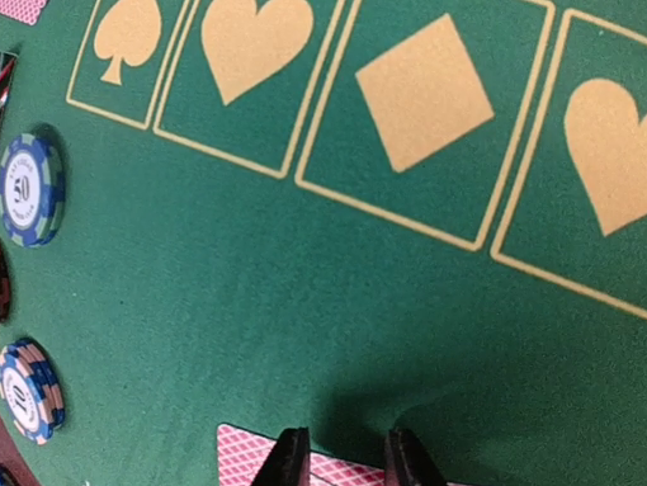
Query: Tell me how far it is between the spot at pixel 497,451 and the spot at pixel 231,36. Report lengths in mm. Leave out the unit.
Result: 118
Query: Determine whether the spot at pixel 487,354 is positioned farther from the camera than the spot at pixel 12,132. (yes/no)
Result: no
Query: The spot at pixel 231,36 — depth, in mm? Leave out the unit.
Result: 97
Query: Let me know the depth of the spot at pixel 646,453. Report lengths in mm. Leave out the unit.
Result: 73
